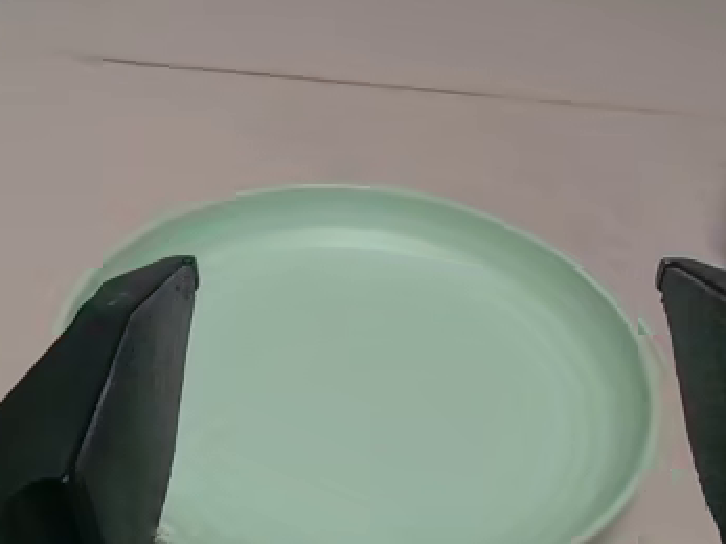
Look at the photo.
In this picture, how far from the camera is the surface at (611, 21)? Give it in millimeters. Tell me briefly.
648 mm from the camera.
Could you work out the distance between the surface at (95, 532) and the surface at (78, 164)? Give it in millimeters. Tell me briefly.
Estimated: 340 mm.
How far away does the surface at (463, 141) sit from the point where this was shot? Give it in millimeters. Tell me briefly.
About 449 mm from the camera.
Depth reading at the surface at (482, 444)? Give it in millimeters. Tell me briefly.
I'd estimate 256 mm.
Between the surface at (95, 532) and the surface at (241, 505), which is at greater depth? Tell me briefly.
The surface at (241, 505) is farther.
